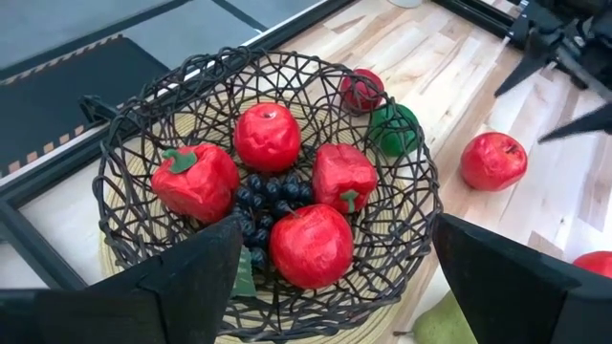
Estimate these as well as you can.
From the gripper camera's point of view, where exactly is the red apple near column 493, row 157? Please answer with x, y, z in millimetres using the axes x right, y down, z forward.

241, -23, 401

How many millimetres is the yellow-green pear from the camera along each axis? The axes are x right, y down, z forward; give signed x, y, z.

129, 150, 300

Tell me the coordinates of the red pepper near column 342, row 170 in the camera's frame of reference, where the axes are x right, y down, z forward, in millimetres.

36, -5, 333

